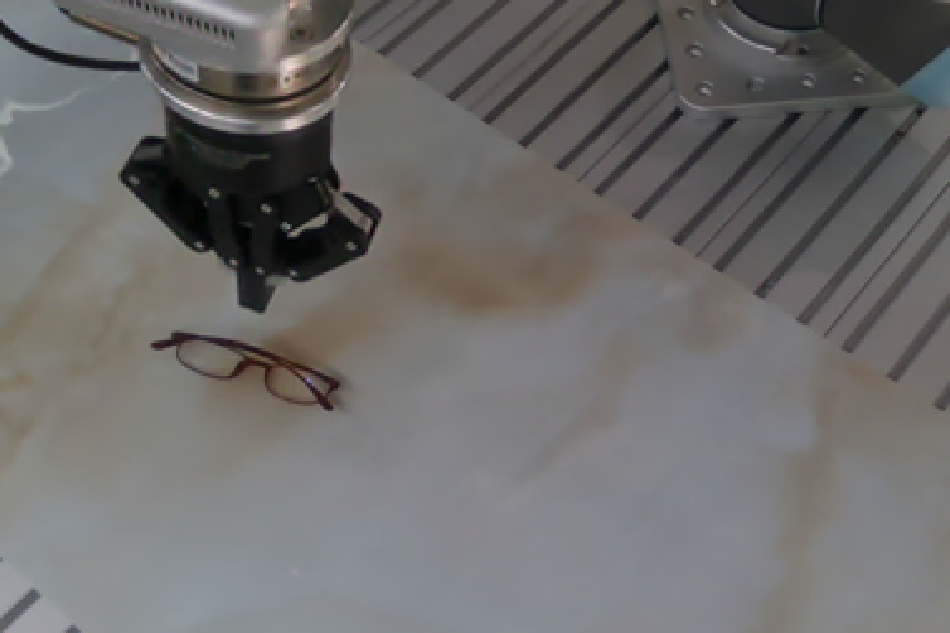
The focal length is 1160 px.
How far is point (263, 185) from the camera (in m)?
0.525
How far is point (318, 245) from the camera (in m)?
0.590
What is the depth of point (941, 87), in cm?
87.7
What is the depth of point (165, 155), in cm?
56.9
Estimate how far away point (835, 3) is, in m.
0.912
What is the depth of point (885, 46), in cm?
89.5
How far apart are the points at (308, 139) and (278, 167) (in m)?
0.018
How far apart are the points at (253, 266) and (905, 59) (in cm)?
53.5
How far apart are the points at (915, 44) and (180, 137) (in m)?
0.583
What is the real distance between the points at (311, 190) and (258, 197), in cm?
2.7
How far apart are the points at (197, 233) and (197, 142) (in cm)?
10.0
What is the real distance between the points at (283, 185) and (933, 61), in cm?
55.0
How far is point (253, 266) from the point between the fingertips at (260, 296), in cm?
3.1
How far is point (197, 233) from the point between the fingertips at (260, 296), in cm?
6.4
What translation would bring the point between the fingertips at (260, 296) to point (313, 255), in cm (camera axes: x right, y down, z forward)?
4.2, -1.6, -6.2
